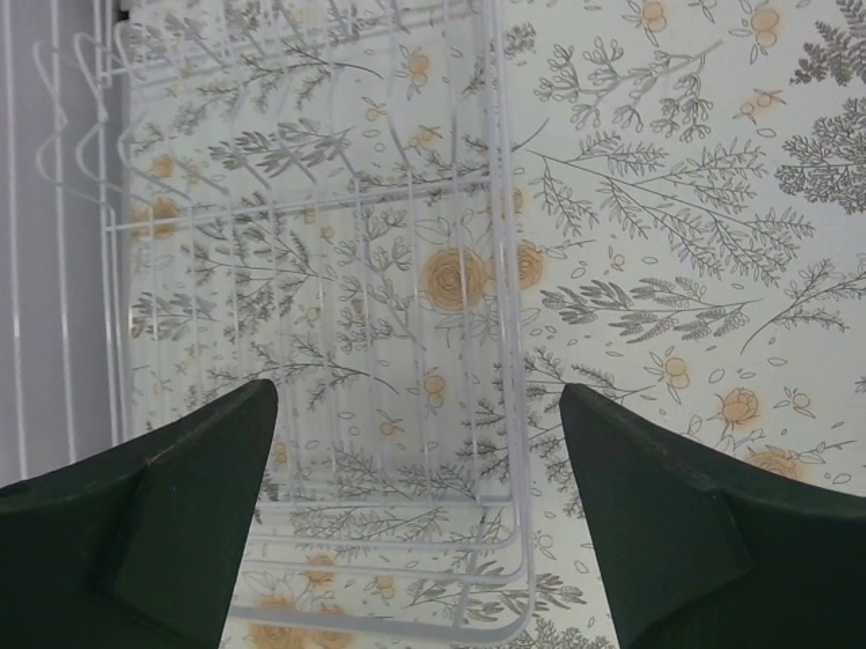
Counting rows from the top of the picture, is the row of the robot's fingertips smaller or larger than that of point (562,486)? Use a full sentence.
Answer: The row number is smaller for the robot's fingertips.
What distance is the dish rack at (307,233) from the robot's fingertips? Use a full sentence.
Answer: The distance separating the dish rack from the fingertips is 23.4 cm.
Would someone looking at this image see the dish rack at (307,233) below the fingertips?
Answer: No.
